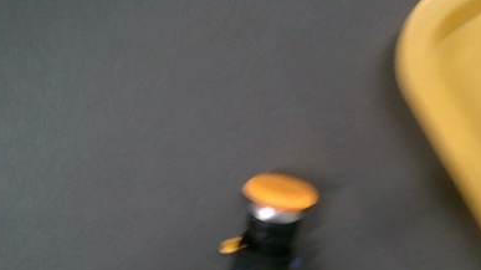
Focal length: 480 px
### camera to the yellow-capped button at pixel (x=279, y=190) distance pls
Answer in mm.
Looking through the camera, the yellow-capped button at pixel (x=279, y=190) is about 262 mm away.

### Guess the length of the yellow-capped button at pixel (x=279, y=190). Answer in mm.
Based on the photo, the length of the yellow-capped button at pixel (x=279, y=190) is estimated at 40 mm.

